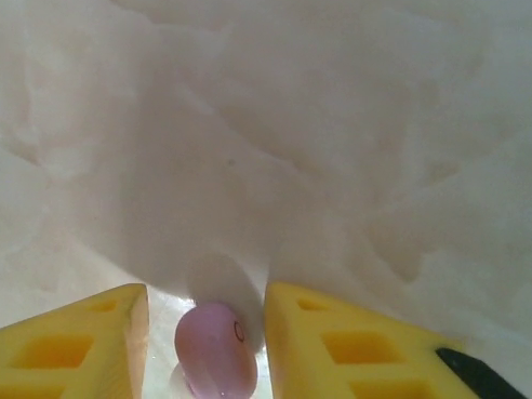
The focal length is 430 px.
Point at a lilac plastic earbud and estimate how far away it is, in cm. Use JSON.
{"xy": [215, 355], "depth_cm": 8.5}
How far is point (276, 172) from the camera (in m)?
0.086
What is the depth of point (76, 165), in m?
0.099
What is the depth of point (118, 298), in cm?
8.2
